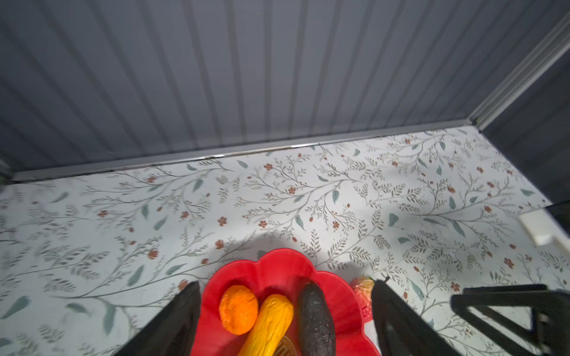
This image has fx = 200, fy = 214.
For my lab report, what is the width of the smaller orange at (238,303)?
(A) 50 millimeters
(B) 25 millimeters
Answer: (A) 50 millimeters
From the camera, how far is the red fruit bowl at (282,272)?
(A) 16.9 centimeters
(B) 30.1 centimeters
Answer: (B) 30.1 centimeters
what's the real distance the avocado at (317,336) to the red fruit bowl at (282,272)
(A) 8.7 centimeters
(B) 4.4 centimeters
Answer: (A) 8.7 centimeters
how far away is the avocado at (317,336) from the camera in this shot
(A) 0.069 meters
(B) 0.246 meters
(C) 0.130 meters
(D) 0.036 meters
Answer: (B) 0.246 meters
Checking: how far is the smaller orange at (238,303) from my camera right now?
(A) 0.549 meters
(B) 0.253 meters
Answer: (B) 0.253 meters
